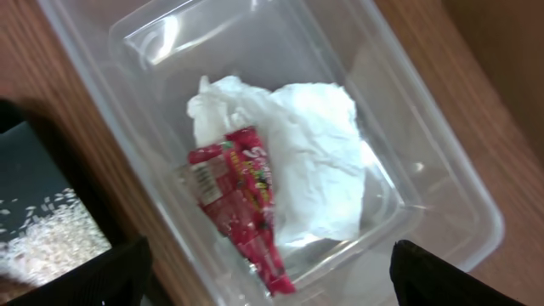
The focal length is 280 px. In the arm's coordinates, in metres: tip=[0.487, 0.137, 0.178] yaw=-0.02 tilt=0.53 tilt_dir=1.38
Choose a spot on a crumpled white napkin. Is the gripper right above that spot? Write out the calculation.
Crumpled white napkin: pixel (314, 153)
Going straight down, the gripper lands at: (255, 207)
Gap right in the picture ≈ 0.054 m
Gap up in the picture ≈ 0.046 m
Picture right, in the arm's axes = (cos(yaw), sin(yaw)) = (cos(-0.02), sin(-0.02)) = (1.000, -0.020)
Picture up, in the arm's axes = (-sin(yaw), cos(yaw)) = (0.020, 1.000)
Move = gap right × picture right + gap up × picture up = 0.054 × (1.000, -0.020) + 0.046 × (0.020, 1.000) = (0.055, 0.045) m
Target = tip + move = (0.487, 0.137) + (0.055, 0.045) = (0.542, 0.182) m
Length of the move = √(0.055² + 0.045²) = 0.071 m
Lined up (within 0.02 m)? 0.071 ≥ 0.02, so no
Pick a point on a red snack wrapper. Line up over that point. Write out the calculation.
Red snack wrapper: pixel (242, 199)
Going straight down, the gripper lands at: (255, 207)
Gap right in the picture ≈ -0.010 m
Gap up in the picture ≈ 0.007 m
Picture right, in the arm's axes = (cos(yaw), sin(yaw)) = (cos(-0.02), sin(-0.02)) = (1.000, -0.020)
Picture up, in the arm's axes = (-sin(yaw), cos(yaw)) = (0.020, 1.000)
Move = gap right × picture right + gap up × picture up = -0.010 × (1.000, -0.020) + 0.007 × (0.020, 1.000) = (-0.010, 0.007) m
Target = tip + move = (0.487, 0.137) + (-0.010, 0.007) = (0.477, 0.144) m
Length of the move = √((-0.010)² + 0.007²) = 0.012 m
Already lined up (within 0.02 m)? 0.012 < 0.02, so yes
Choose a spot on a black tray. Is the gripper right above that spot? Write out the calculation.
Black tray: pixel (34, 195)
Going straight down, the gripper lands at: (255, 207)
Gap right in the picture ≈ -0.206 m
Gap up in the picture ≈ 0.003 m
Picture right, in the arm's axes = (cos(yaw), sin(yaw)) = (cos(-0.02), sin(-0.02)) = (1.000, -0.020)
Picture up, in the arm's axes = (-sin(yaw), cos(yaw)) = (0.020, 1.000)
Move = gap right × picture right + gap up × picture up = -0.206 × (1.000, -0.020) + 0.003 × (0.020, 1.000) = (-0.206, 0.007) m
Target = tip + move = (0.487, 0.137) + (-0.206, 0.007) = (0.281, 0.144) m
Length of the move = √((-0.206)² + 0.007²) = 0.206 m
Lined up (within 0.02 m)? 0.206 ≥ 0.02, so no
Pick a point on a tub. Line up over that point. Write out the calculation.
Tub: pixel (442, 153)
Going straight down, the gripper lands at: (255, 207)
Gap right in the picture ≈ 0.134 m
Gap up in the picture ≈ 0.044 m
Picture right, in the arm's axes = (cos(yaw), sin(yaw)) = (cos(-0.02), sin(-0.02)) = (1.000, -0.020)
Picture up, in the arm's axes = (-sin(yaw), cos(yaw)) = (0.020, 1.000)
Move = gap right × picture right + gap up × picture up = 0.134 × (1.000, -0.020) + 0.044 × (0.020, 1.000) = (0.135, 0.041) m
Target = tip + move = (0.487, 0.137) + (0.135, 0.041) = (0.622, 0.178) m
Length of the move = √(0.135² + 0.041²) = 0.141 m
Already lined up (within 0.02 m)? 0.141 ≥ 0.02, so no
